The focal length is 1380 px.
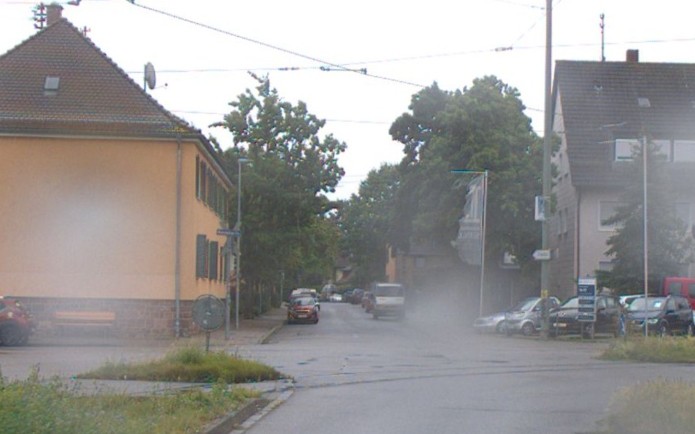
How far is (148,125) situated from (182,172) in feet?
6.52

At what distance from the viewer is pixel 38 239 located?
4834 centimetres

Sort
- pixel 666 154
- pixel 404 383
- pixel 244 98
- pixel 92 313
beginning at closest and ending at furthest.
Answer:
pixel 404 383, pixel 92 313, pixel 666 154, pixel 244 98

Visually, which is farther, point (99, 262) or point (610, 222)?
point (610, 222)

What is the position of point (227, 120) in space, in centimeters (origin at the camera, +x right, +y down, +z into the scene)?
(-632, -482, 7373)

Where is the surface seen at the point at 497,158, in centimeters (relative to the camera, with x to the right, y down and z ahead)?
(698, -255, 6399)

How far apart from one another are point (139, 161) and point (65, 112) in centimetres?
317

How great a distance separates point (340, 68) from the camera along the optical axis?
87.9 ft

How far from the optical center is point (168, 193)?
159 ft

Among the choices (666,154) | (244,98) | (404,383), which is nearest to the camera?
(404,383)

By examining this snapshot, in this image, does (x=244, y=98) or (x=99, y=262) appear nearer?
(x=99, y=262)

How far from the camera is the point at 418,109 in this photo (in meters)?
72.4

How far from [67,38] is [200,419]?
3802 cm

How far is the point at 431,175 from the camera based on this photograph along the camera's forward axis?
217 feet

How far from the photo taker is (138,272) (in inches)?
1904

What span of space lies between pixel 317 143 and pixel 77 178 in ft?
86.4

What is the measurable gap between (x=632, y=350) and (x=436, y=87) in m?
38.5

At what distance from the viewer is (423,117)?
237 ft

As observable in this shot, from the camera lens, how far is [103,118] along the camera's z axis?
4912cm

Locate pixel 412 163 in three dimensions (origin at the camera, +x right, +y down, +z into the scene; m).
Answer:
(3.44, -2.70, 72.44)

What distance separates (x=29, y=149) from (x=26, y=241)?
9.99 ft

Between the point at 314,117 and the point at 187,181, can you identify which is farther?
the point at 314,117

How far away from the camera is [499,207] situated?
6465 cm
